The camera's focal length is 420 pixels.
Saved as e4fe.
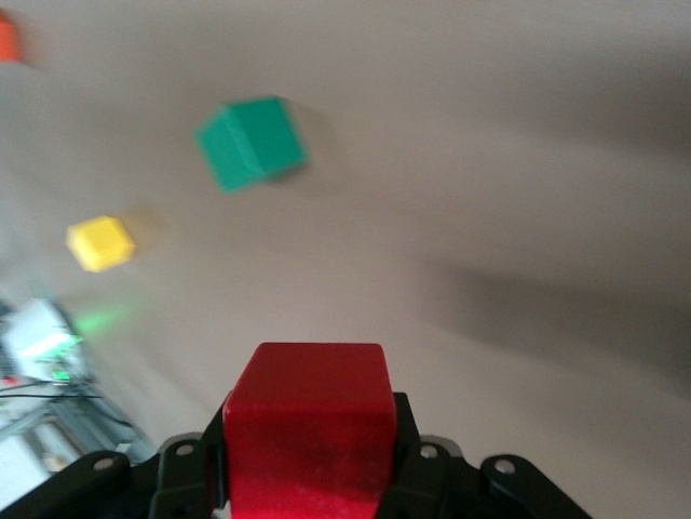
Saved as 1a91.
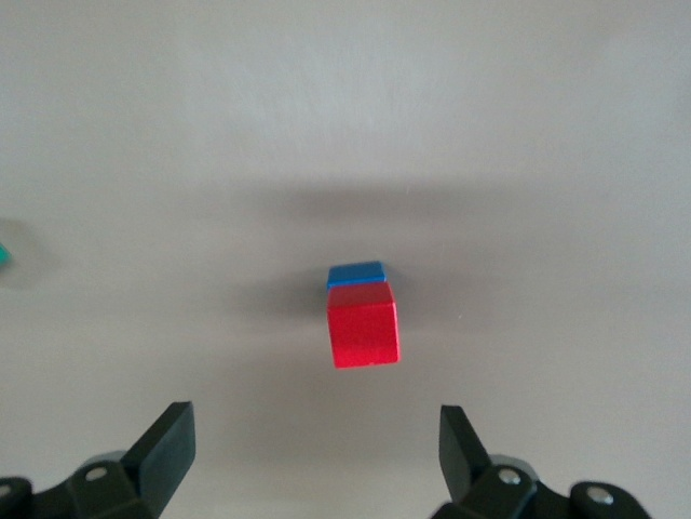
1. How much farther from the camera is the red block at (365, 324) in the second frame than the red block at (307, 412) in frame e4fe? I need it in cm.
17.2 centimeters.
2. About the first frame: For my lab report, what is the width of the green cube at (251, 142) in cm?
6.7 centimeters.
